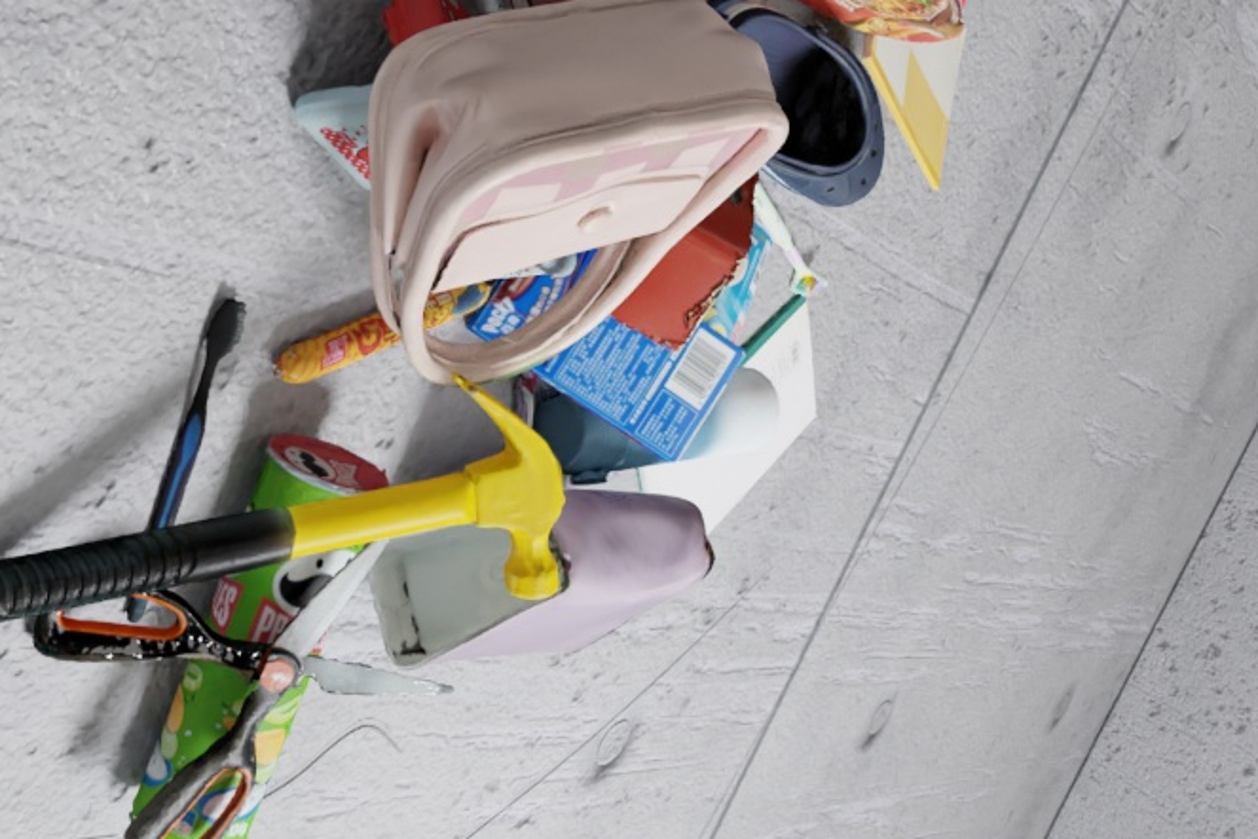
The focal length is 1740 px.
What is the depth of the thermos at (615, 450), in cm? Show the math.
Edges: (534, 427), (774, 408)
Physical span across the view ≈ 16.8 cm
Apparent span = √((774 - 534)² + (427 - 408)²) = 241 px
Distance from the camera = focal length · physical span / apparent span = 1740 · 16.8 / 241 = 121.3 cm
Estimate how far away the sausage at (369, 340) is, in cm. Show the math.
Edges: (275, 372), (491, 290)
Physical span across the view ≈ 13.0 cm
Apparent span = √((491 - 275)² + (372 - 290)²) = 231 px
Distance from the camera = focal length · physical span / apparent span = 1740 · 13.0 / 231 = 97.9 cm
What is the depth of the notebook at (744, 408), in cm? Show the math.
Edges: (811, 311), (637, 487)
Physical span across the view ≈ 19.5 cm
Apparent span = √((811 - 637)² + (487 - 311)²) = 247 px
Distance from the camera = focal length · physical span / apparent span = 1740 · 19.5 / 247 = 137.4 cm
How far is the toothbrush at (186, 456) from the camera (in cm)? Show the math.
Edges: (233, 295), (127, 616)
Physical span across the view ≈ 17.6 cm
Apparent span = √((233 - 127)² + (616 - 295)²) = 338 px
Distance from the camera = focal length · physical span / apparent span = 1740 · 17.6 / 338 = 90.6 cm
